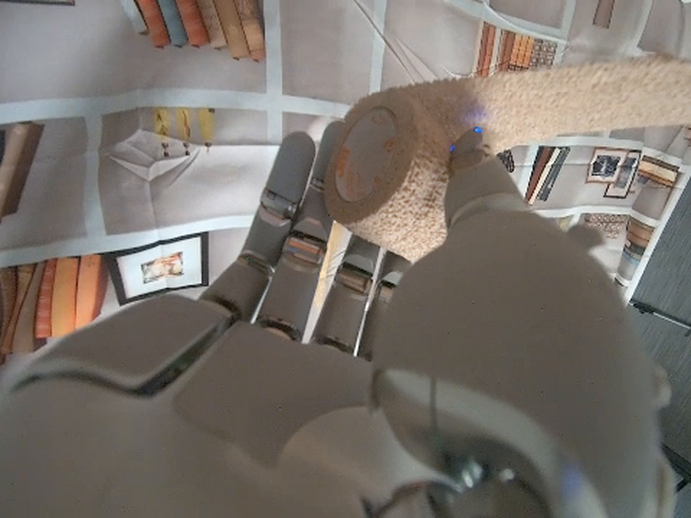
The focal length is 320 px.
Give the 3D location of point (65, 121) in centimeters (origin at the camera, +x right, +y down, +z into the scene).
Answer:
(-29.4, -13.3, 35.4)

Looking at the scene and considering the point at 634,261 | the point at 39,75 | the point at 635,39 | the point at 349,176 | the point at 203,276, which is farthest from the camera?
the point at 634,261

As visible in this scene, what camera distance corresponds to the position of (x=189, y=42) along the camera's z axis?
0.355 metres

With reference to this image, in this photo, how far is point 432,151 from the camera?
104 mm

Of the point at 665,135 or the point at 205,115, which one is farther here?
the point at 665,135

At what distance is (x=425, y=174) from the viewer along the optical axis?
103 millimetres

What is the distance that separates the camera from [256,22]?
0.366 metres

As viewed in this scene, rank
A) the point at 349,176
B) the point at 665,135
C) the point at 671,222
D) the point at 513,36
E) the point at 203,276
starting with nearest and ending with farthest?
the point at 349,176 < the point at 203,276 < the point at 513,36 < the point at 665,135 < the point at 671,222

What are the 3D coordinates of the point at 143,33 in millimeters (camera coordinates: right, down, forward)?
(-210, -217, 350)

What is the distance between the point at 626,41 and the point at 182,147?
0.816m

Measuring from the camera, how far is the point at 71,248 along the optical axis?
366 mm

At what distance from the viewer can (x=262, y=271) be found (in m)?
0.111

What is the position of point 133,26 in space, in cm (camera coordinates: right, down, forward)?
(-21.9, -22.2, 34.8)

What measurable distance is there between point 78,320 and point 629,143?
106.6 cm

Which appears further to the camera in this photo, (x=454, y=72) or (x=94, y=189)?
(x=454, y=72)

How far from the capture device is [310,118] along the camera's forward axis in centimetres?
41.8

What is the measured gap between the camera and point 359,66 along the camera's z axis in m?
0.437

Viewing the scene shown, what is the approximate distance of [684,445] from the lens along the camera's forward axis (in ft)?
4.827

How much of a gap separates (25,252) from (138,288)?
0.112 m

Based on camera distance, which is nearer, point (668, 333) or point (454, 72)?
point (454, 72)

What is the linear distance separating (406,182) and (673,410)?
2244 millimetres

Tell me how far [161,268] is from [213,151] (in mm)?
157

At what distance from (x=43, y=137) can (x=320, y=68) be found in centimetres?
30.8
